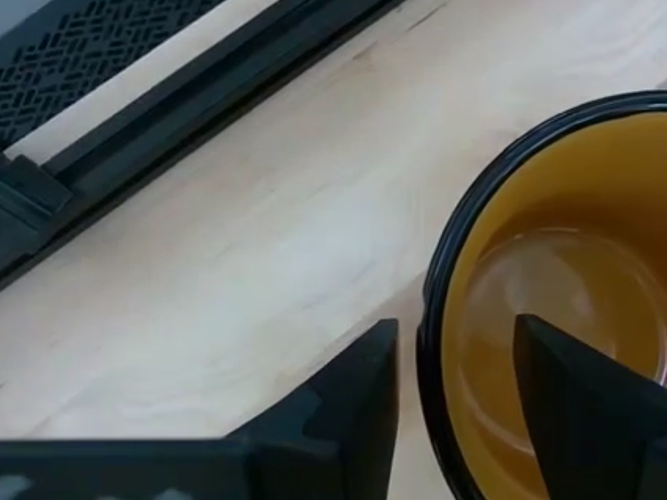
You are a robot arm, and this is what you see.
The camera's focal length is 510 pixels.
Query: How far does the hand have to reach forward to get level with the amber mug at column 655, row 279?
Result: approximately 6.5 cm
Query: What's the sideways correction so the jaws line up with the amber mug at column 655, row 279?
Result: right 7.5 cm
